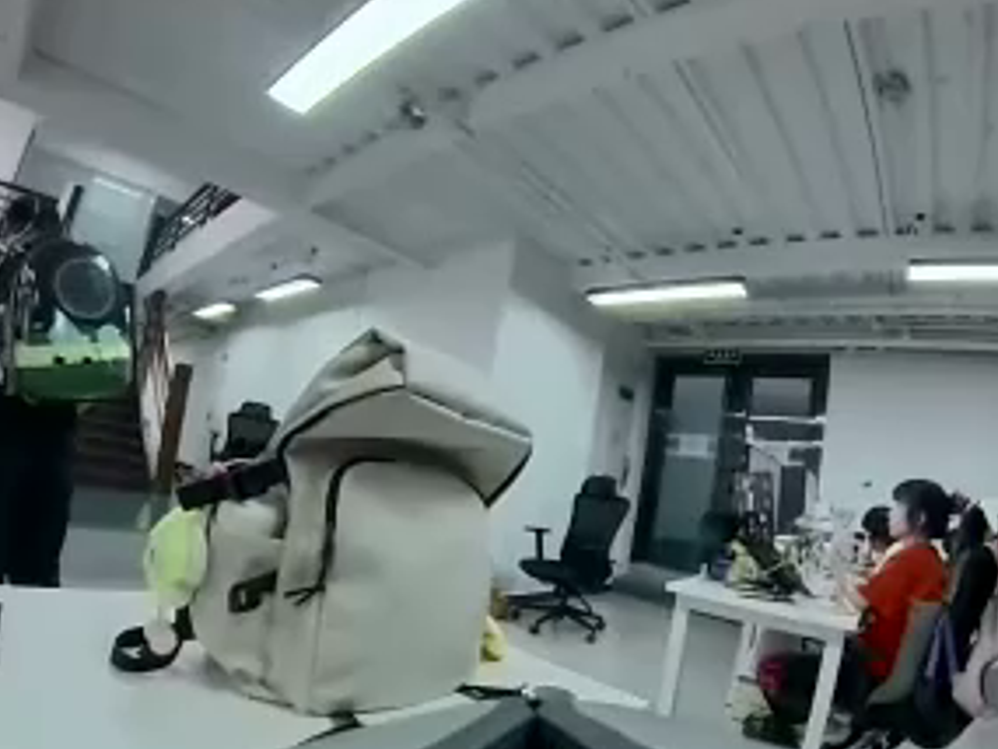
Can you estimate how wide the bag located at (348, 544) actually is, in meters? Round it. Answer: 0.40
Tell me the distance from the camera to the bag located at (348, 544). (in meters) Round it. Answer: 0.49
